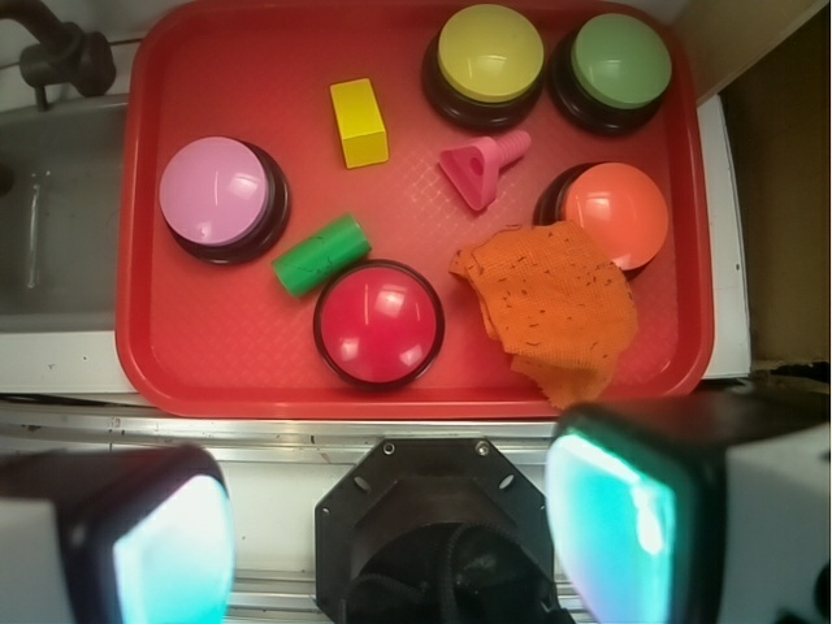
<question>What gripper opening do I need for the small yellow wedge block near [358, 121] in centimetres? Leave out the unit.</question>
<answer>3.2</answer>
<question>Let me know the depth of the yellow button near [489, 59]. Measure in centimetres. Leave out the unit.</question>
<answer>27.4</answer>
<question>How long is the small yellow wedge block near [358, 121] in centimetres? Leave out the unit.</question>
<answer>5.9</answer>
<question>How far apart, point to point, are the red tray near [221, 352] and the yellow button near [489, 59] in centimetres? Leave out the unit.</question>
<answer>27.0</answer>
